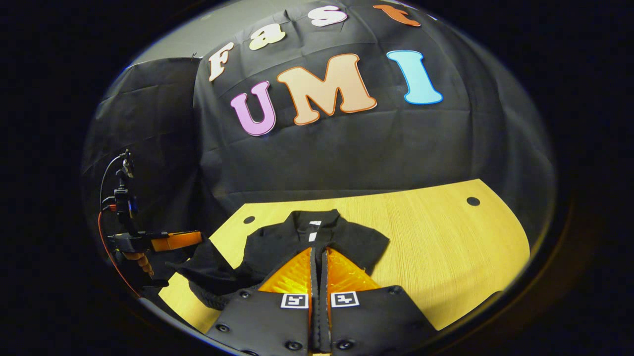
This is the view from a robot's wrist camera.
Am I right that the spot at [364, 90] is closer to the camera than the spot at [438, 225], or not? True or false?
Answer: False
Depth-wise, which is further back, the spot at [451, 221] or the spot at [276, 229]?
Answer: Between the spot at [451, 221] and the spot at [276, 229], the one lying at greater depth is the spot at [276, 229].
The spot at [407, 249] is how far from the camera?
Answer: The z-distance from the camera to the spot at [407, 249] is 31.5 cm.
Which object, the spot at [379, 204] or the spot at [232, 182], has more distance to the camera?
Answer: Given the spot at [379, 204] and the spot at [232, 182], the farther one from the lens is the spot at [232, 182].
